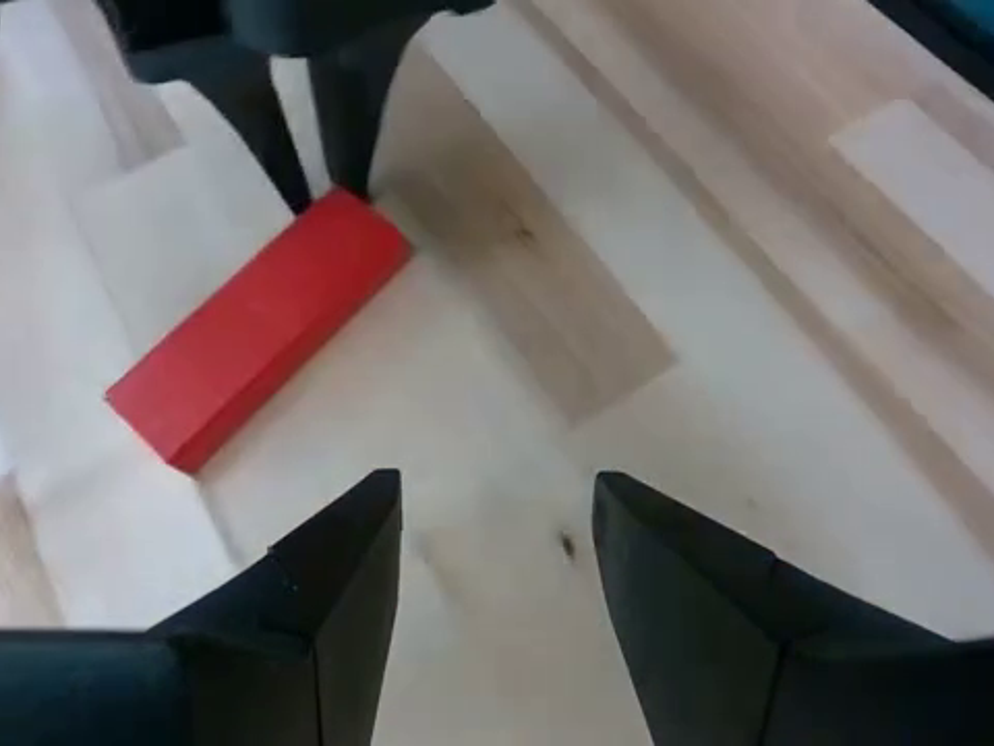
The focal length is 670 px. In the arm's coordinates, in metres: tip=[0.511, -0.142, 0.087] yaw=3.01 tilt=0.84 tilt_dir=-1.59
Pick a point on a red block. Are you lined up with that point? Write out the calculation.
Red block: at (235, 351)
Spot straight below the gripper: (510, 578)
Error right in the picture ≈ -0.069 m
Error up in the picture ≈ 0.054 m
Picture right, in the arm's axes = (cos(yaw), sin(yaw)) = (cos(3.01), sin(3.01)) = (-0.991, 0.131)
Picture up, in the arm's axes = (-sin(yaw), cos(yaw)) = (-0.131, -0.991)
Move = error right × picture right + error up × picture up = -0.069 × (-0.991, 0.131) + 0.054 × (-0.131, -0.991) = (0.061, -0.063) m
New position = tip + move = (0.511, -0.142) + (0.061, -0.063) = (0.572, -0.205) m
Length of the move = √(0.061² + (-0.063)²) = 0.088 m
Lined up (within 0.02 m)? 0.088 ≥ 0.02, so no
